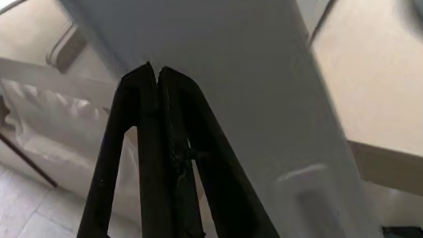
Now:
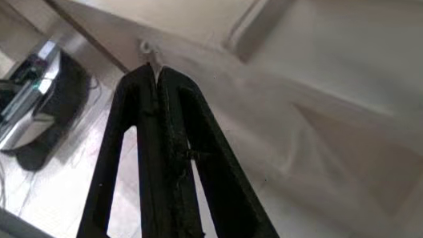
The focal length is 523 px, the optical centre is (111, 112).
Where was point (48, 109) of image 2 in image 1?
out of view
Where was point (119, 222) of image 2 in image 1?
out of view
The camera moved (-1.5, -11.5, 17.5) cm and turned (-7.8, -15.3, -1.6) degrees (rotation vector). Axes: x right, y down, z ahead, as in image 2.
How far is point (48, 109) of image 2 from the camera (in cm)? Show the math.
Match in image 1: out of view, so can't triangulate
Depth by eye ≈ 291.8 cm
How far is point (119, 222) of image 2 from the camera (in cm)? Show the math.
Match in image 1: out of view, so can't triangulate
Depth by eye ≈ 195.8 cm
